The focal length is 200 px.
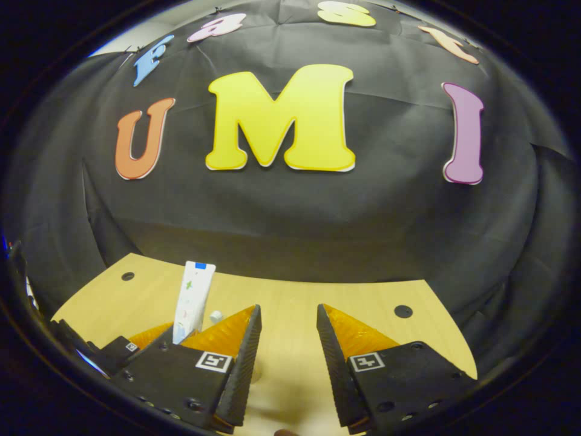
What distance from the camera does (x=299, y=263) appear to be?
485 millimetres

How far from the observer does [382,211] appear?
40.0 cm

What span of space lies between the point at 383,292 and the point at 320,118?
488 millimetres

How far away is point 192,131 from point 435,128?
561 millimetres

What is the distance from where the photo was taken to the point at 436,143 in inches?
12.77

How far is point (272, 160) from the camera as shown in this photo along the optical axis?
0.397 metres

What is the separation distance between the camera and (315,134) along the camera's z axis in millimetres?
367

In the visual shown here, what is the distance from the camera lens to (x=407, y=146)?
34.1 centimetres

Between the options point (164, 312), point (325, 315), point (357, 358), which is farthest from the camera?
point (164, 312)

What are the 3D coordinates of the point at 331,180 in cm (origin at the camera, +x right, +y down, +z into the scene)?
(8.4, -8.8, 39.2)

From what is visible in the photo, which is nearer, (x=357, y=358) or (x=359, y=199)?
(x=357, y=358)

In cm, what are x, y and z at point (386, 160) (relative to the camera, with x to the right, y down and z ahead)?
(19.4, -13.6, 36.0)

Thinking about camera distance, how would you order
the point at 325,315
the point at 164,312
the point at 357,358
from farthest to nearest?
1. the point at 164,312
2. the point at 325,315
3. the point at 357,358

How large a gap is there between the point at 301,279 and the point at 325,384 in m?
0.329

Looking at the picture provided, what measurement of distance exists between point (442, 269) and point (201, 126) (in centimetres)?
77.3

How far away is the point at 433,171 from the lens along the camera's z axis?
34.7cm

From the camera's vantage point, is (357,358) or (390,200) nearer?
(357,358)

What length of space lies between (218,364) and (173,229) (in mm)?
525

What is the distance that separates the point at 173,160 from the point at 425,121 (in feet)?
1.967

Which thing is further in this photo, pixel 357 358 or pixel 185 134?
pixel 185 134

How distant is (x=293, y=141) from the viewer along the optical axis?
0.378 m

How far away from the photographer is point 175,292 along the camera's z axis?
0.438 meters

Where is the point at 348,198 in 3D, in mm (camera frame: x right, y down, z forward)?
(120, -47, 400)
